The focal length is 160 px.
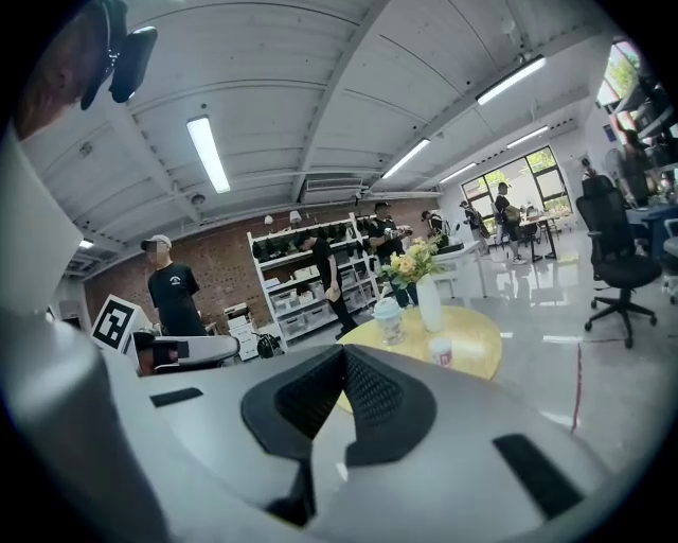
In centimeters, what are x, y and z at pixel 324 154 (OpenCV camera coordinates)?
(-33.8, -193.7, 238.9)

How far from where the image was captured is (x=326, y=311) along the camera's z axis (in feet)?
8.690

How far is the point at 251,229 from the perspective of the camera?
2.985 metres

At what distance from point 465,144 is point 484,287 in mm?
3419

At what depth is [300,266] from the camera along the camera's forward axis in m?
3.013

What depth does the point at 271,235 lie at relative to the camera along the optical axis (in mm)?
2521

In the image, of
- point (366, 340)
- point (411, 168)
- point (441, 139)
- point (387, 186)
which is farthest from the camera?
point (387, 186)

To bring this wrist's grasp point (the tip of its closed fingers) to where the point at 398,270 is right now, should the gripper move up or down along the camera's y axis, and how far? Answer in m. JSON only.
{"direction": "up", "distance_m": 0.042}

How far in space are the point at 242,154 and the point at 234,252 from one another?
1835 mm

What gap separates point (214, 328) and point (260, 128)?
3.243m

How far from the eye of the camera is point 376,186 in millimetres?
4019

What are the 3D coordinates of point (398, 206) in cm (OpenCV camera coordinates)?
(161.2, -182.4, 444.4)

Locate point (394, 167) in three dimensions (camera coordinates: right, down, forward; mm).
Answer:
(956, -1923, 2690)

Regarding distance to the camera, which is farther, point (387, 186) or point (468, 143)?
point (387, 186)

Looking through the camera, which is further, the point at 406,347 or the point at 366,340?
the point at 366,340

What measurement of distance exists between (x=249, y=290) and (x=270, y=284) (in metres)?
0.639

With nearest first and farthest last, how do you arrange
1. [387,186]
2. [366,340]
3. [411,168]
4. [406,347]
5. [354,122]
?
1. [406,347]
2. [366,340]
3. [354,122]
4. [411,168]
5. [387,186]

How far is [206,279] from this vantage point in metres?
2.499

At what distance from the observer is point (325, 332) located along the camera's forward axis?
262.6 centimetres

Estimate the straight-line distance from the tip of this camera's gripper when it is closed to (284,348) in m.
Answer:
2.762

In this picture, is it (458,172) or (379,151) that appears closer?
(379,151)

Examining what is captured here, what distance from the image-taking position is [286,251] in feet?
8.738

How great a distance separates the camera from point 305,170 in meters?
2.378

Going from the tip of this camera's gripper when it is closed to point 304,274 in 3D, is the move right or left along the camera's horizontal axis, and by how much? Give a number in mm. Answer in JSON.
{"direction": "left", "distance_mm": 691}

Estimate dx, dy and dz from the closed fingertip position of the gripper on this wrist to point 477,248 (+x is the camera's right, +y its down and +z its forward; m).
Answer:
(1.748, -0.303, 1.634)

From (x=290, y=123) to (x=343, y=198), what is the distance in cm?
233.0

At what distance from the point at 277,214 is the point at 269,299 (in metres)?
1.879
